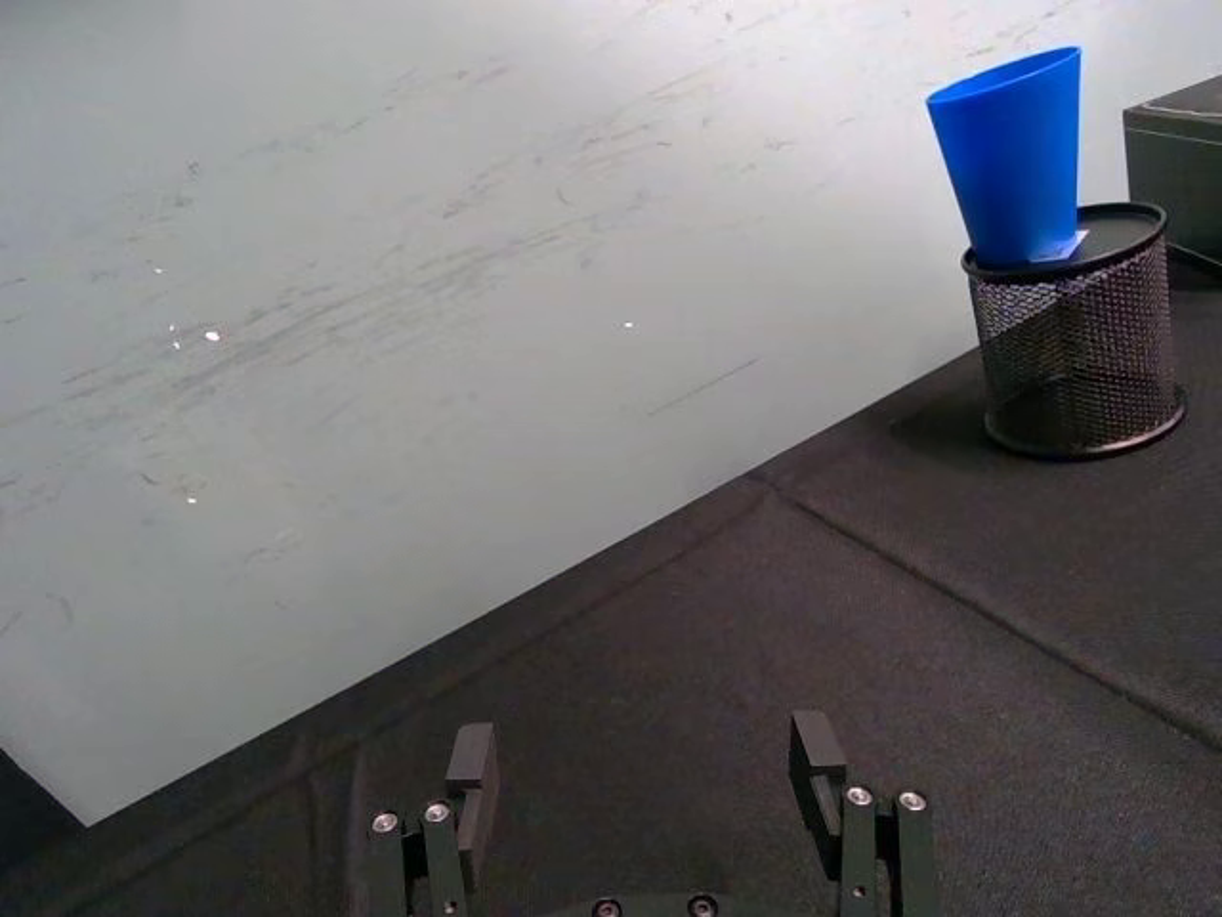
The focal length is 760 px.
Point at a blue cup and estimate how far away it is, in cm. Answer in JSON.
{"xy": [1007, 119], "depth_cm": 32.0}
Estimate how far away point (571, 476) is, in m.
0.728
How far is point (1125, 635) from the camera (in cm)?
26.7
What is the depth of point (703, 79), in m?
0.647
